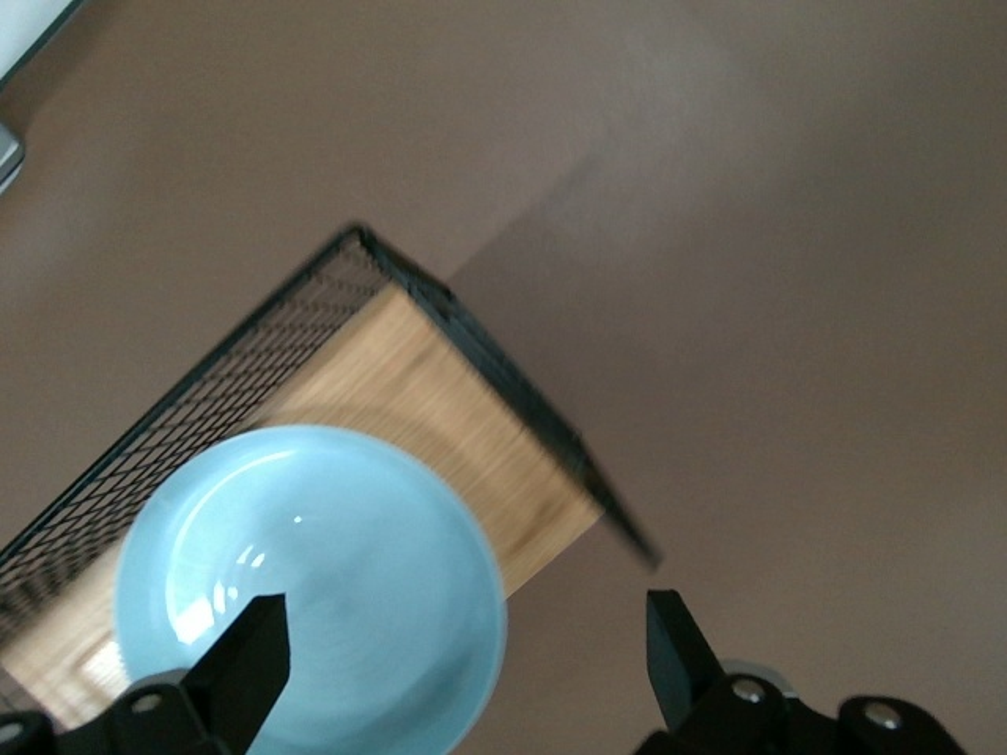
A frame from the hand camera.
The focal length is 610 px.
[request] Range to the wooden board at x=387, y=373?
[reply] It's 28.9 centimetres away.
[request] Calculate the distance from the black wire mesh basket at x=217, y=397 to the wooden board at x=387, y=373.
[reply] Approximately 7.4 centimetres.
